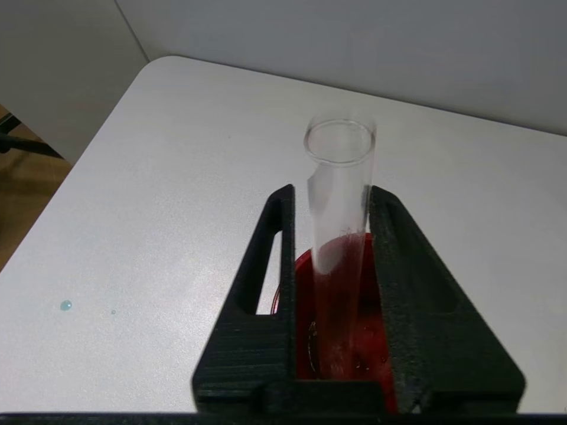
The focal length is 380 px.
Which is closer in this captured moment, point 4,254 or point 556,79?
point 556,79

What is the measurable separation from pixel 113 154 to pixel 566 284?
364mm

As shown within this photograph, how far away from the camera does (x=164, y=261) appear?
28.7 cm

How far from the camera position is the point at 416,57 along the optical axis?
0.283 meters

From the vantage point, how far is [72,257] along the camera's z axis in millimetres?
297

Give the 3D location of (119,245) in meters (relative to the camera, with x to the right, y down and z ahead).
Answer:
(-0.126, 0.026, 0.297)

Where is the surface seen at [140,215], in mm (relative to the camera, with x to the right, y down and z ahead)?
(-113, 2, 307)

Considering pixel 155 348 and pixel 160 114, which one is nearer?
pixel 155 348

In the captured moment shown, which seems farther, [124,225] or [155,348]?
[124,225]

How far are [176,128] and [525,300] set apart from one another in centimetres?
30.4

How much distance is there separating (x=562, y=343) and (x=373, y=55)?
0.791ft

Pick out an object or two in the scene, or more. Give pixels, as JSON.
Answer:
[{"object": "empty tube", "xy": [338, 195]}]

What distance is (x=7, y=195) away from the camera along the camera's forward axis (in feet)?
4.200

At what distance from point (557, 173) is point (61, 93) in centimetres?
62.2

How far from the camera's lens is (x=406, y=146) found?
30.7cm

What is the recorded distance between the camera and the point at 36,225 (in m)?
0.313

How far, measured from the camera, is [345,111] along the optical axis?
1.086 ft

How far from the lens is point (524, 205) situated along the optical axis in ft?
0.894
